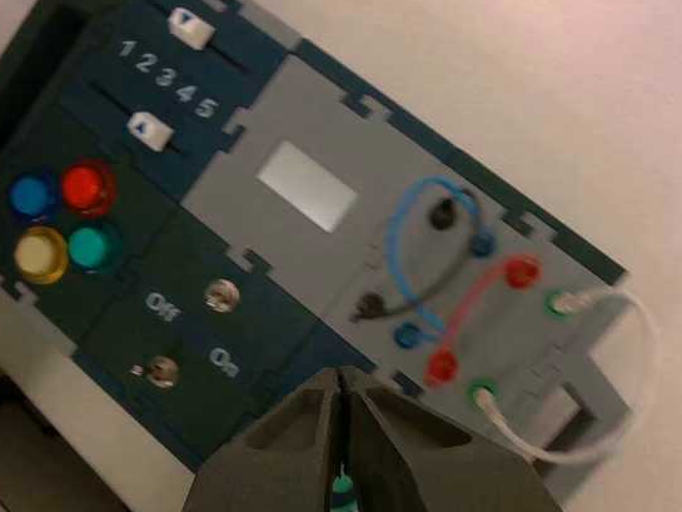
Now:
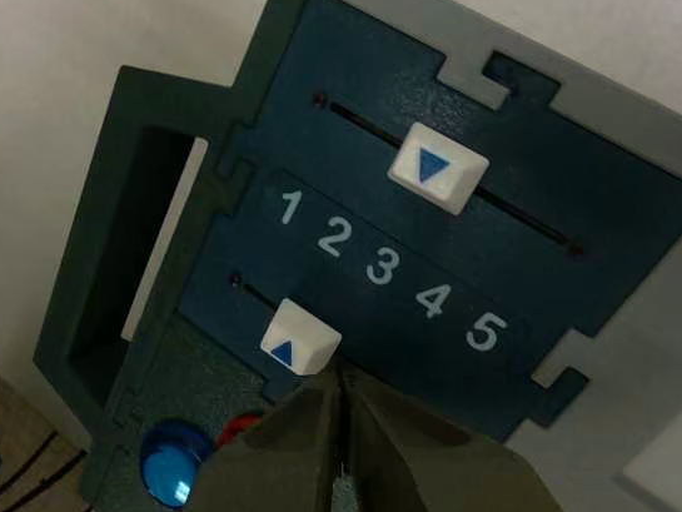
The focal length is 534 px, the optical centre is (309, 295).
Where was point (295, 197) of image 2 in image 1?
[130, 43]
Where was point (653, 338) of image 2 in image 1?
[269, 109]
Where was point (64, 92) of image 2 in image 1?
[0, 22]
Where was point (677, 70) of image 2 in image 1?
[334, 57]
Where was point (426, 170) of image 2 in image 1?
[183, 20]
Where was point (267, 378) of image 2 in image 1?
[99, 138]
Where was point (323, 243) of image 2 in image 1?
[138, 65]
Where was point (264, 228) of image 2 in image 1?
[112, 57]
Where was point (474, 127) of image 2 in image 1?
[210, 18]
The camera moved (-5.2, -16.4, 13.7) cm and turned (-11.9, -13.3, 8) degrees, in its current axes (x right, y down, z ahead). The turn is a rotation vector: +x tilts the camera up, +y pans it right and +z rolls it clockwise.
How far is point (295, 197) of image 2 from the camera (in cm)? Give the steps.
Same point in image 1: (130, 43)
Lens distortion: small
Corrected for the turn = (130, 43) rotated by (11.9, 13.3, -8) degrees = (204, -66)
Shift in y = -66 − 197 = -263 px
Pixels from centre = -66 − 295 = -361 px
Depth = (focal length × move down − pixels from centre × move ahead) / shift = (534 × (-16.4) − (-361) × 13.7) / (-263) = (-8757.6 − (-4945.7)) / (-263) = -3811.9 / (-263) = 14.5 cm
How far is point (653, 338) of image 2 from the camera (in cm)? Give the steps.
Same point in image 1: (269, 109)
Lens distortion: small
Corrected for the turn = (269, 109) rotated by (11.9, 13.3, -8) degrees = (359, -29)
Shift in y = -29 − 338 = -367 px
Pixels from centre = -29 − 295 = -324 px
Depth = (focal length × move down − pixels from centre × move ahead) / shift = (534 × (-16.4) − (-324) × 13.7) / (-367) = (-8757.6 − (-4438.8)) / (-367) = -4318.8 / (-367) = 11.8 cm
